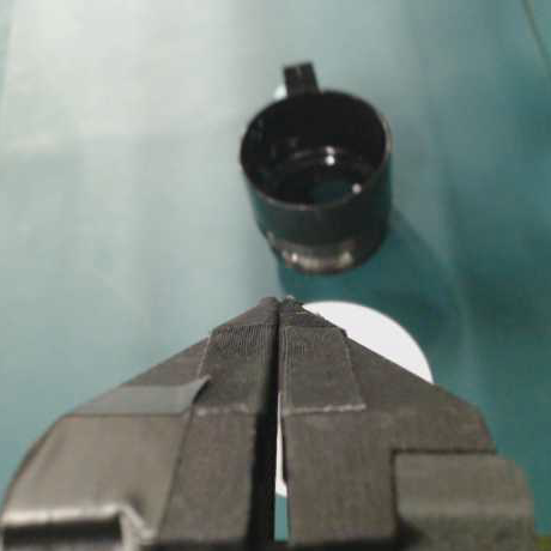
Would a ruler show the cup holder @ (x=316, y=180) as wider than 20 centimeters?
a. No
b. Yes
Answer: a
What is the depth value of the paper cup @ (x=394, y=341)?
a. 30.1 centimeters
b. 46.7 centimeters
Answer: a
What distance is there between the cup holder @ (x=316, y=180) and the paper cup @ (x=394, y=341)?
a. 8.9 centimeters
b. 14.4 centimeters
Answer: b
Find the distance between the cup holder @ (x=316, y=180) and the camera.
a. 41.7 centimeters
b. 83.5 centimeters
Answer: a
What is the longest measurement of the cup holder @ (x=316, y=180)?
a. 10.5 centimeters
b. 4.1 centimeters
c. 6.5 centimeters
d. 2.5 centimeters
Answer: a
